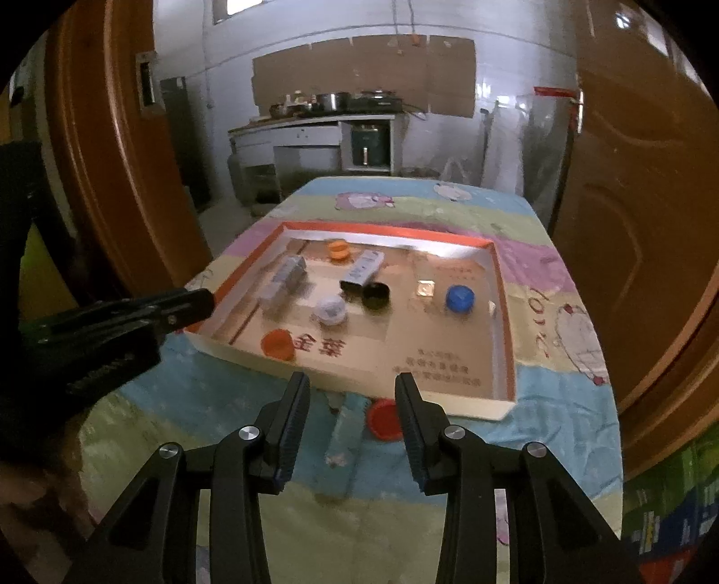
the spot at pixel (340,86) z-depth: 1622 mm.
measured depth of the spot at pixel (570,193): 750 mm.
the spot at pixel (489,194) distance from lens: 541 mm.
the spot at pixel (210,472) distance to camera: 62 mm.
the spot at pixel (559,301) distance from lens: 278 mm.
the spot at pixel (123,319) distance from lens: 89 mm.
